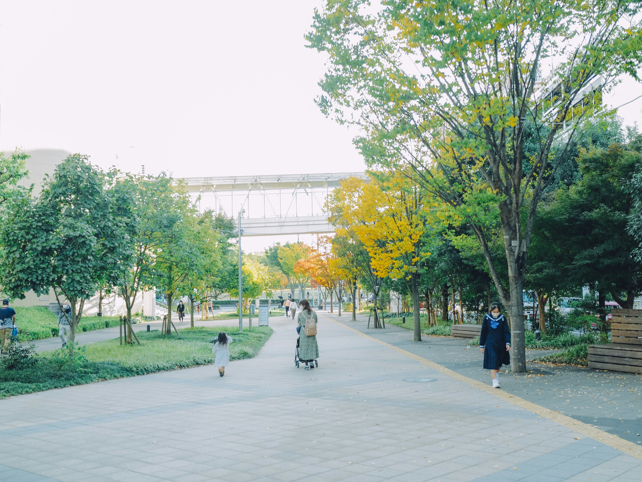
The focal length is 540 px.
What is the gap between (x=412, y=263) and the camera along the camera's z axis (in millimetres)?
20406

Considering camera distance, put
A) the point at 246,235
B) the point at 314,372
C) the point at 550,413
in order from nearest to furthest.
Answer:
1. the point at 550,413
2. the point at 314,372
3. the point at 246,235

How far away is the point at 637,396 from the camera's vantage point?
875cm

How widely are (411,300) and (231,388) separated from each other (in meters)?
28.4

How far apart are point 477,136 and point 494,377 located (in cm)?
507

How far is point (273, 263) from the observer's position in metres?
76.9

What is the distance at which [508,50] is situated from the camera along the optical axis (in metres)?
10.9

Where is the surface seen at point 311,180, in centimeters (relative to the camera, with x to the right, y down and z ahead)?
(-72, -471, 4196)

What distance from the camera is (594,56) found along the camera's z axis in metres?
10.3

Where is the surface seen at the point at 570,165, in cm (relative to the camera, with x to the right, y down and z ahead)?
(894, -270, 1951)

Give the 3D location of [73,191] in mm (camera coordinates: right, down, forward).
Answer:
(-5557, -1107, 12092)

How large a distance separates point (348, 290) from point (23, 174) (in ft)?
99.5

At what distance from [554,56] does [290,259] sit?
49.3 m

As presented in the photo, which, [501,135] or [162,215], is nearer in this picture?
[501,135]

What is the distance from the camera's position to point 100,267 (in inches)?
483

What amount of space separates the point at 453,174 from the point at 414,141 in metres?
1.92

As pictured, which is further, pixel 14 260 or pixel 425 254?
pixel 425 254

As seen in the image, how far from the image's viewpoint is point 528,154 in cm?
1996

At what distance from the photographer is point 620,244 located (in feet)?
41.8

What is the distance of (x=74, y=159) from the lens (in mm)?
12256

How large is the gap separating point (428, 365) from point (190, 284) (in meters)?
13.9

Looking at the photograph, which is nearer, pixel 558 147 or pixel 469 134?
pixel 469 134

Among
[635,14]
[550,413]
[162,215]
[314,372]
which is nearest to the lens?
[550,413]
